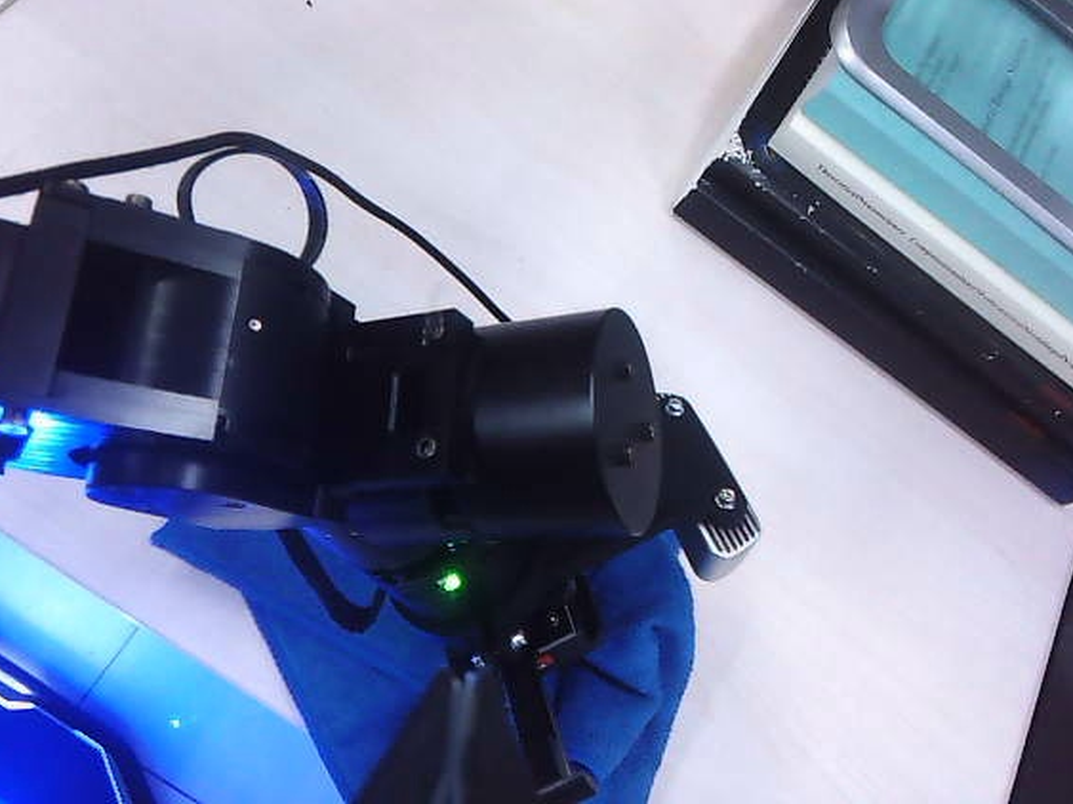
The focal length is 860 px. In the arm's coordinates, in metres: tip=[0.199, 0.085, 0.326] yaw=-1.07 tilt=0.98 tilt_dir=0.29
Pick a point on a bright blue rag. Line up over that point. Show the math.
Bright blue rag: at (355, 684)
Spot straight below the gripper: (304, 694)
Gap right in the image ~ 0.020 m
Gap up in the image ~ 0.004 m
Image right, in the arm's axes = (cos(yaw), sin(yaw)) = (cos(-1.07), sin(-1.07)) = (0.480, -0.877)
Image up, in the arm's axes = (-sin(yaw), cos(yaw)) = (0.877, 0.480)
Move = gap right * image right + gap up * image up = 0.020 * (0.480, -0.877) + 0.004 * (0.877, 0.480) = (0.013, -0.016) m
Target = tip + move = (0.199, 0.085) + (0.013, -0.016) = (0.212, 0.069) m
Distance to move = sqrt(0.013**2 + (-0.016)**2) = 0.021 m
Lined up before the move (within 0.02 m)? 0.021 >= 0.02, so no
